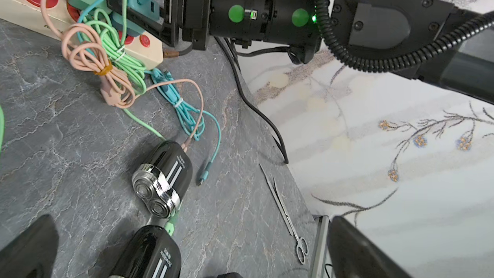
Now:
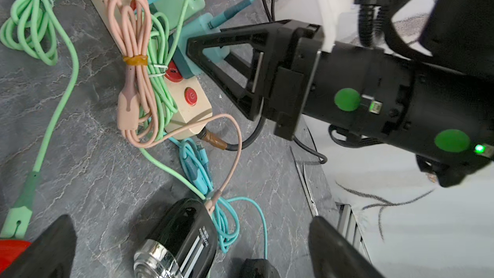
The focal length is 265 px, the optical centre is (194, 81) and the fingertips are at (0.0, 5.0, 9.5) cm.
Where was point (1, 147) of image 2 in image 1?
out of view
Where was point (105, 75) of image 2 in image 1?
[69, 114]
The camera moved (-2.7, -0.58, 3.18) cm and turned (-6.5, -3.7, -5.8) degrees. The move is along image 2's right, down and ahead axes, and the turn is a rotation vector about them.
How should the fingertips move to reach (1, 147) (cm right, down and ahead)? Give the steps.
Same point in image 1: out of view, so can't triangulate
Estimated depth ≈ 15.3 cm
Right of the camera ≈ -11.2 cm
Down from the camera ≈ 3.6 cm
Offset = (right, down, depth) − fingertips = (-11.2, 3.6, 15.3) − (0.0, 5.0, 9.5) = (-11.2, -1.4, 5.8) cm
Would closing now pinch that exact spot? no
